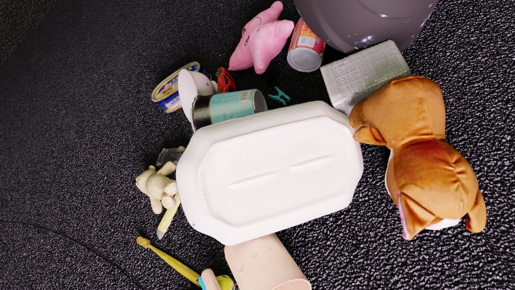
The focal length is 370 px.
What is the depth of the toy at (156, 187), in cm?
70.4
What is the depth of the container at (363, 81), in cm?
56.3
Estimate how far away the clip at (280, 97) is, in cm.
71.0
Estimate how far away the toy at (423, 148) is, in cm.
45.2
